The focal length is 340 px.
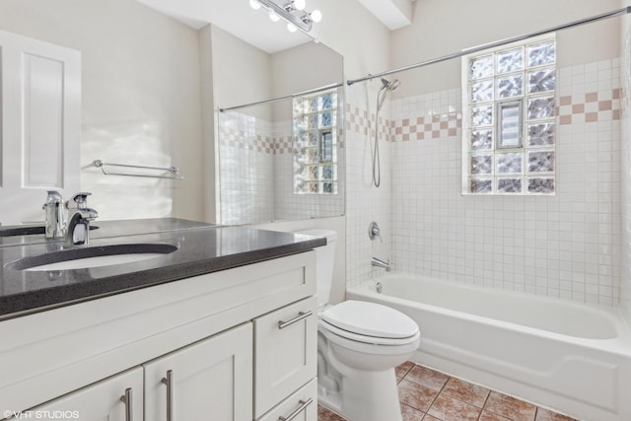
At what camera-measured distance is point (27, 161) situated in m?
0.98

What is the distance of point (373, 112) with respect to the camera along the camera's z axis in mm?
2688

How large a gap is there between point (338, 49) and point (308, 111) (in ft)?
1.95

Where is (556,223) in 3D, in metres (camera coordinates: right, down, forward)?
(1.60, 0.08, 2.22)

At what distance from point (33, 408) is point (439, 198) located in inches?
103

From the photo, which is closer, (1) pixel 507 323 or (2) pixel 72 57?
(2) pixel 72 57

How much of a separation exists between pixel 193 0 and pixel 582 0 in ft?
7.62

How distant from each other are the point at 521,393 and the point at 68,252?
212 centimetres

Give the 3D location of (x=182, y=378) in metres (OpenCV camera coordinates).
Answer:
(-0.29, 0.36, 0.72)

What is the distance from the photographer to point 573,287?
2180mm

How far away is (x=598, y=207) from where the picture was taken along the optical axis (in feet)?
6.82

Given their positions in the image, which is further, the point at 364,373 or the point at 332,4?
the point at 332,4

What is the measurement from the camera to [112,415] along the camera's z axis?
0.62 m

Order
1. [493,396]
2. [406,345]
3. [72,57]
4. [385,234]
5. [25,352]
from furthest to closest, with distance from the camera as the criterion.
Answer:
[385,234] → [493,396] → [406,345] → [72,57] → [25,352]

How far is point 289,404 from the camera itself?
1010 mm

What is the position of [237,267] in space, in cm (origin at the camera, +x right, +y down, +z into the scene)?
(-20, 15, 85)

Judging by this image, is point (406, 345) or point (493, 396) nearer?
point (406, 345)

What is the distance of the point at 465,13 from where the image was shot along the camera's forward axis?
8.25 feet

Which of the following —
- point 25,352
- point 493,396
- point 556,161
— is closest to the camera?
point 25,352

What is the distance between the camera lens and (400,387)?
188 cm

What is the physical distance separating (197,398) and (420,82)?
272cm

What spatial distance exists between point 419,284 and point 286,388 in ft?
6.35

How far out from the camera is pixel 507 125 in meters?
2.46
